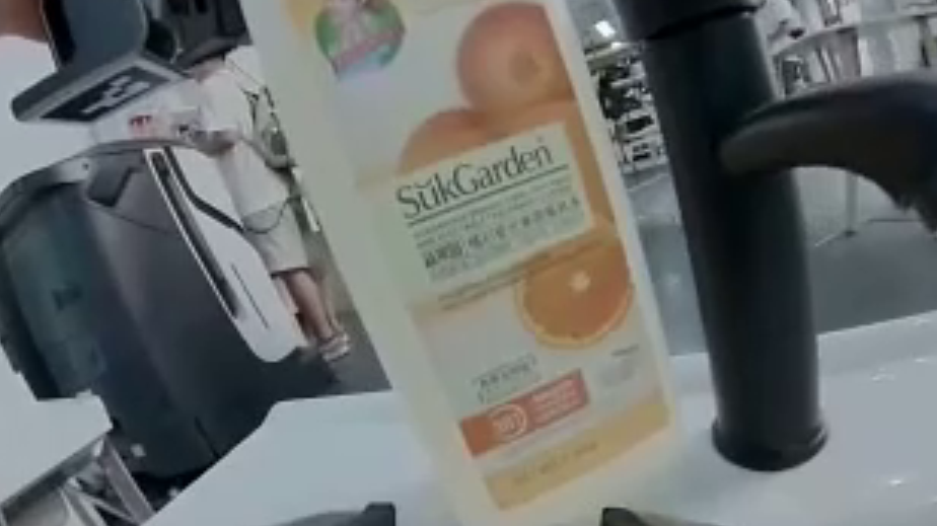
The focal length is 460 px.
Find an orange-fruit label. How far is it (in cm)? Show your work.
Position in the image: (466, 190)
Edges: (383, 251), (601, 167)
Size in the image = √((601 - 383)² + (251 - 167)²) = 234 px
Real size ≈ 7.4 cm
Depth = focal length · real size / size in the image = 460 · 7.4 / 234 = 14.5 cm
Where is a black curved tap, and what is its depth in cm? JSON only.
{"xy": [768, 114], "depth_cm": 10.1}
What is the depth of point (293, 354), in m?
1.51
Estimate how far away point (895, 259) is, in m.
1.20
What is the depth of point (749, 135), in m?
0.11
